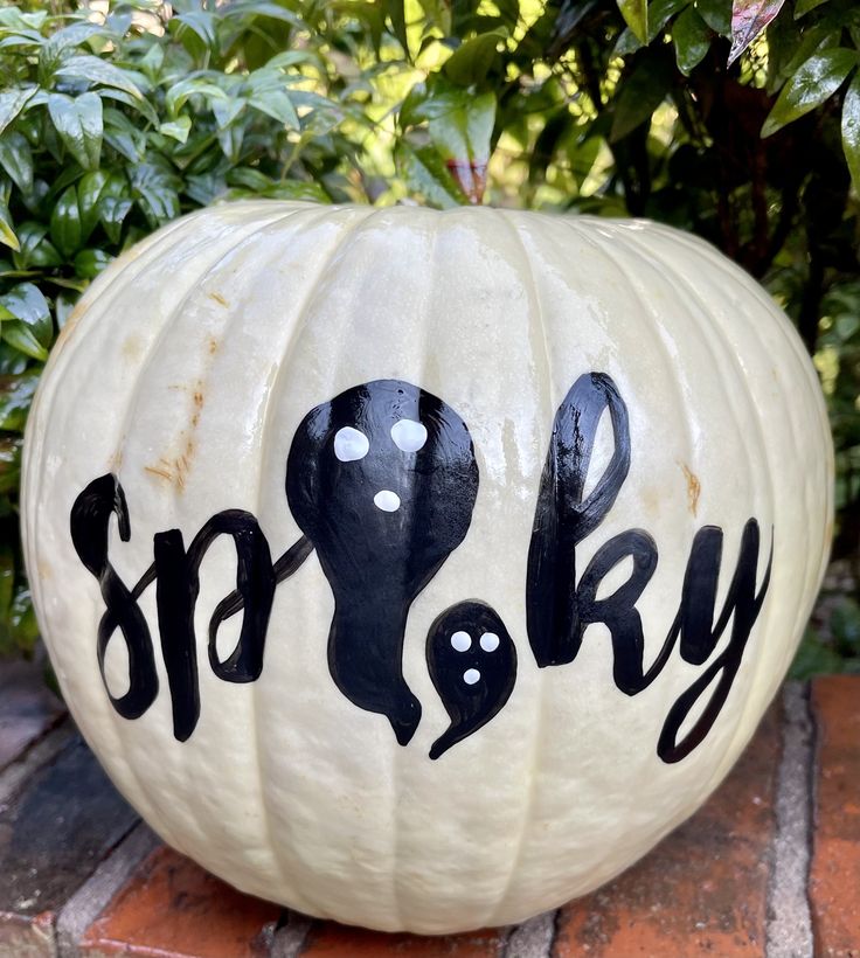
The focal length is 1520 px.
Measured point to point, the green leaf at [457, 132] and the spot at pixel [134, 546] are 25cm apart.
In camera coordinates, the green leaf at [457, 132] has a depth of 69cm.
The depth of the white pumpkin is 53cm.
